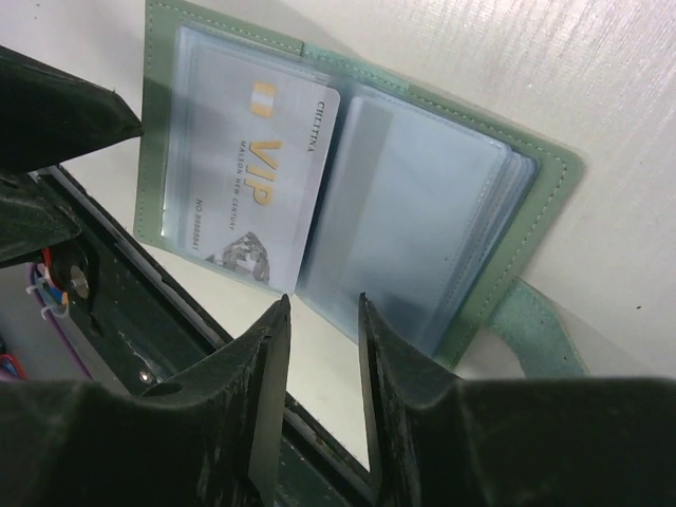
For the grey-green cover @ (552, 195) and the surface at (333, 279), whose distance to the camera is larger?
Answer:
the surface at (333, 279)
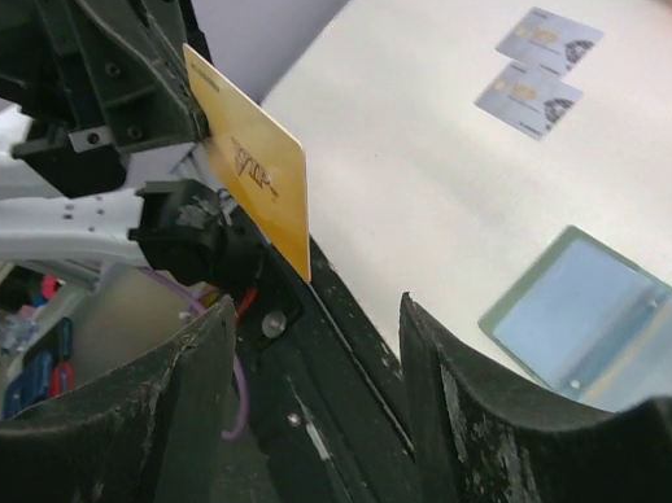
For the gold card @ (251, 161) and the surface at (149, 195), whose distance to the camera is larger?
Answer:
the surface at (149, 195)
